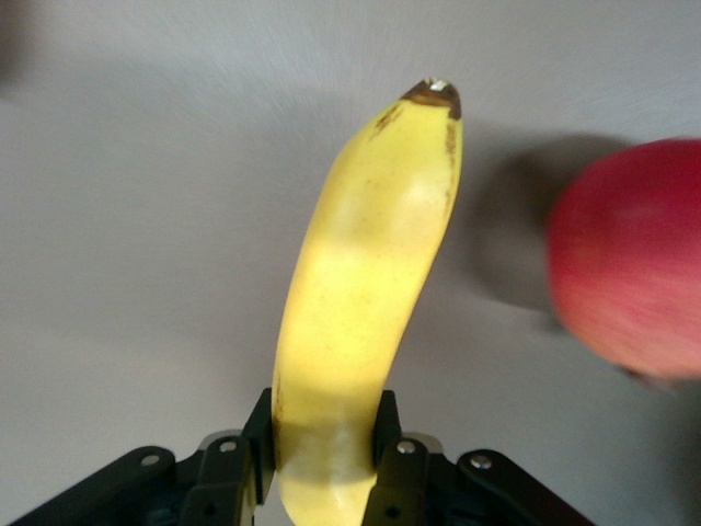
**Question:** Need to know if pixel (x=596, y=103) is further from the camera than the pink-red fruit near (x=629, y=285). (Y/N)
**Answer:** Y

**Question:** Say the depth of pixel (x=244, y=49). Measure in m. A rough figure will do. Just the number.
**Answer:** 0.18

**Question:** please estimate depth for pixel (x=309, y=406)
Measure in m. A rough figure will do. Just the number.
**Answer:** 0.13

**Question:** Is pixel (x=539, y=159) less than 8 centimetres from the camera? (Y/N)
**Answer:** N

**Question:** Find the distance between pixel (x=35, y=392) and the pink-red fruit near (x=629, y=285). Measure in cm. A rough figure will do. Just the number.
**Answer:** 32

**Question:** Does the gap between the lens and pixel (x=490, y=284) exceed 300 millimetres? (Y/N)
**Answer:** N

